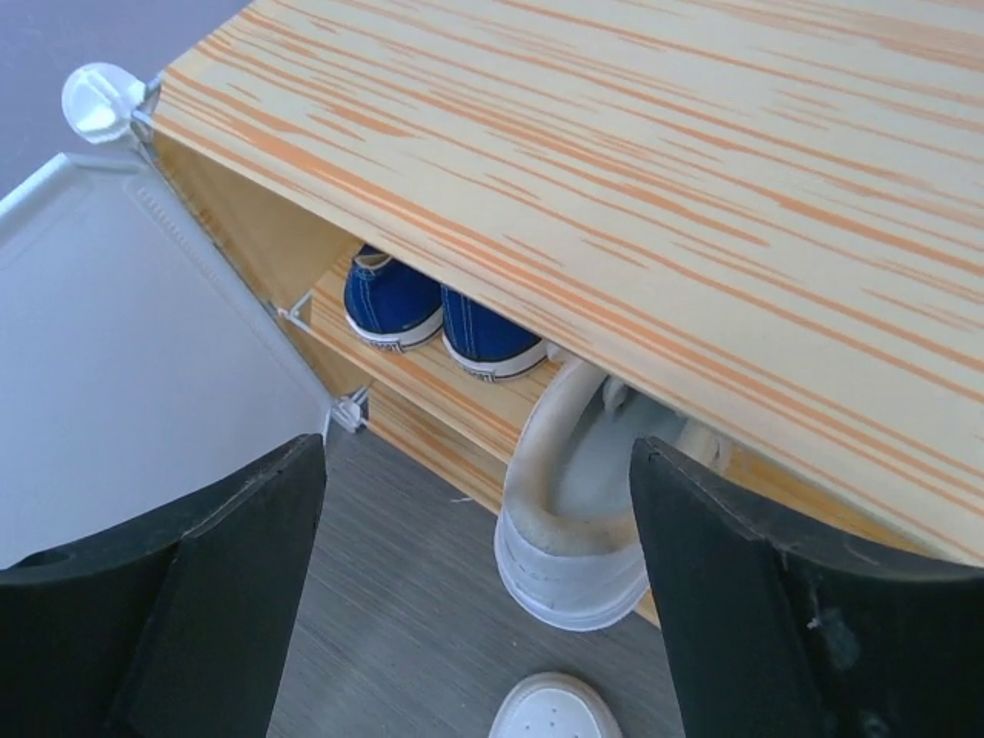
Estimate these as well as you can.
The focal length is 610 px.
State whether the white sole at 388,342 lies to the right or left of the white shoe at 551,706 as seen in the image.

Left

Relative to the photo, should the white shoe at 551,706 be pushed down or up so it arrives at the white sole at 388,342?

Up

